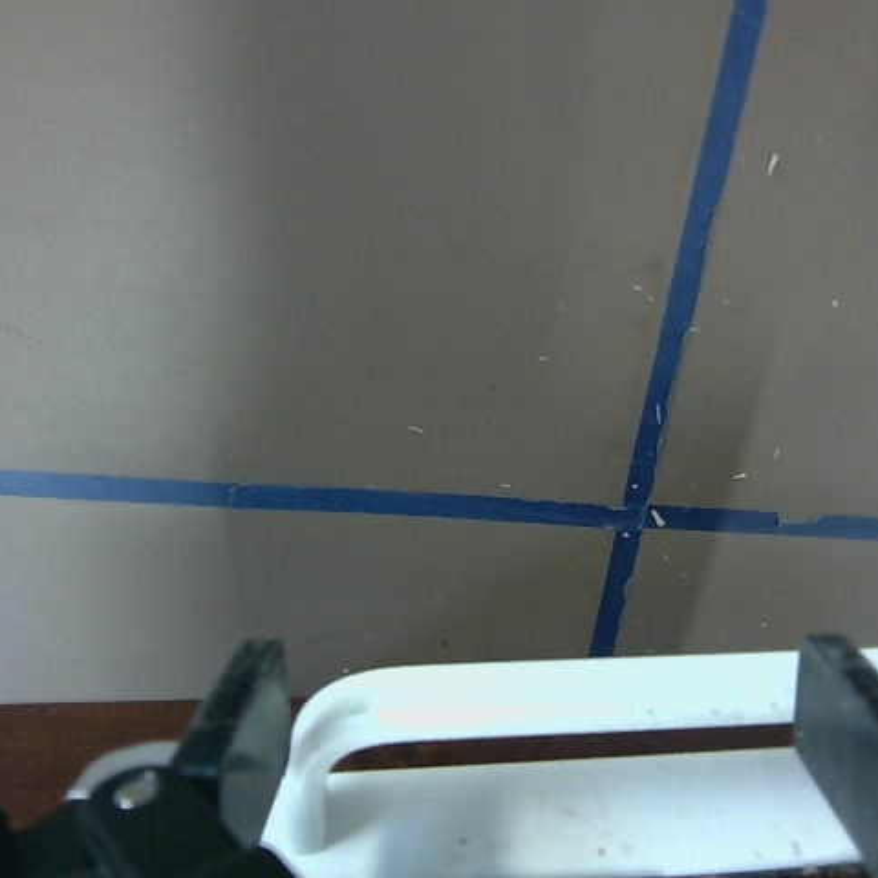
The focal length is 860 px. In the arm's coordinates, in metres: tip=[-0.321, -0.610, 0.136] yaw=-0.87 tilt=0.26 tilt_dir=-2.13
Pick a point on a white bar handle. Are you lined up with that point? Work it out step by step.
White bar handle: pixel (613, 685)
Going straight down, the gripper lands at: (490, 379)
Gap right in the image ≈ 0.015 m
Gap up in the image ≈ -0.014 m
Image right, in the arm's axes = (cos(yaw), sin(yaw)) = (cos(-0.87), sin(-0.87)) = (0.645, -0.764)
Image up, in the arm's axes = (-sin(yaw), cos(yaw)) = (0.764, 0.645)
Move = gap right × image right + gap up × image up = 0.015 × (0.645, -0.764) + (-0.014) × (0.764, 0.645) = (-0.001, -0.020) m
New position = tip + move = (-0.321, -0.610) + (-0.001, -0.020) = (-0.322, -0.630) m
Length of the move = √((-0.001)² + (-0.020)²) = 0.02002 m
Lined up (within 0.02 m)? 0.02002 ≥ 0.02, so no
